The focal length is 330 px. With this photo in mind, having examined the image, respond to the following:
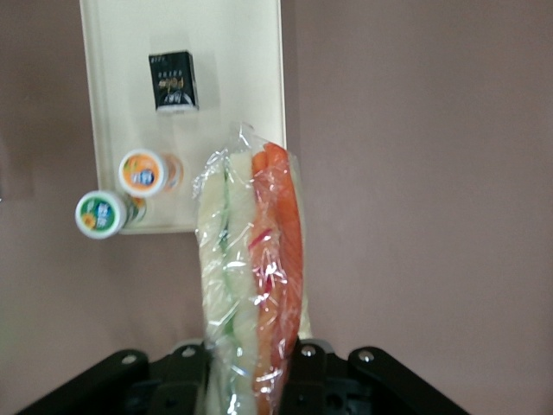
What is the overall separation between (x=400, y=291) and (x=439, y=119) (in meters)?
0.250

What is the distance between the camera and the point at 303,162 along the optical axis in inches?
18.38

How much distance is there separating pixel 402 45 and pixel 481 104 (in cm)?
13.6

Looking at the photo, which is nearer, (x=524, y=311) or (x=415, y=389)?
(x=415, y=389)

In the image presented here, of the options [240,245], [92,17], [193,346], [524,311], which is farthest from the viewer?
[524,311]

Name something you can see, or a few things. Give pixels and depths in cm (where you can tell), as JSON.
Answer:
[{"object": "clear-wrapped sandwich", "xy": [253, 276]}, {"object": "tray", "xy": [117, 53], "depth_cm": 45.4}]

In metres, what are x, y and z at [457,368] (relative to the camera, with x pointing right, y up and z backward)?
(0.268, -0.243, -0.498)

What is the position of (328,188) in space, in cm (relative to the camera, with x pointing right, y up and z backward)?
(6.8, 2.8, -47.0)

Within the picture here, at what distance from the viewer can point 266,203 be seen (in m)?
0.150

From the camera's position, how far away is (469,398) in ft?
1.653

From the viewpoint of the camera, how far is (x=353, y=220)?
0.475 metres

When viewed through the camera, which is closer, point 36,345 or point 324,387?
point 324,387

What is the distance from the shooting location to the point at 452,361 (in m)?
0.497

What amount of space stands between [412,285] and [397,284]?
2.2cm

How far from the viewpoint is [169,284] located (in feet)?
1.609

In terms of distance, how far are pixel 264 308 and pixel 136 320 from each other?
44.2 centimetres

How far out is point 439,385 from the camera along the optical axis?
502 millimetres

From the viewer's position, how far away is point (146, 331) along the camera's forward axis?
500 millimetres
